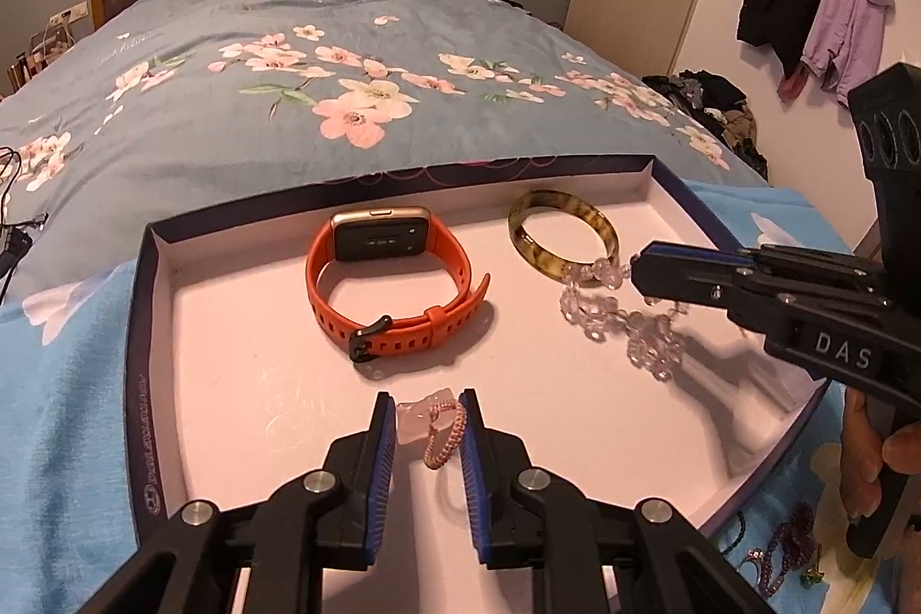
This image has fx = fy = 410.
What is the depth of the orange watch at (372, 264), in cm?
16.3
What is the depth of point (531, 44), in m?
0.807
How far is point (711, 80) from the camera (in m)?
1.148
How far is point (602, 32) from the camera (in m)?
1.763
